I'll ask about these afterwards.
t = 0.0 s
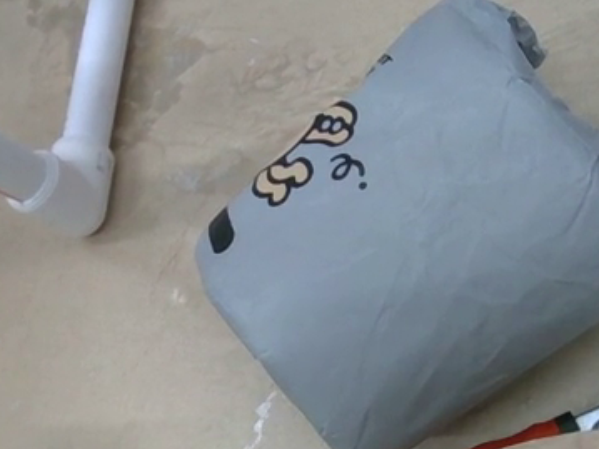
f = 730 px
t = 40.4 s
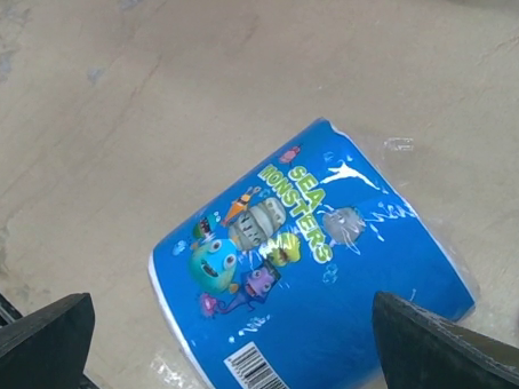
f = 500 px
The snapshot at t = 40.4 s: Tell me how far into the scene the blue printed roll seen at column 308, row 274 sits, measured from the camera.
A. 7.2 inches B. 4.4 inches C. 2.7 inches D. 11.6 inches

A. 7.2 inches

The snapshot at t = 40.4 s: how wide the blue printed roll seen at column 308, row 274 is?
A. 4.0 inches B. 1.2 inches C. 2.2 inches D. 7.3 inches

A. 4.0 inches

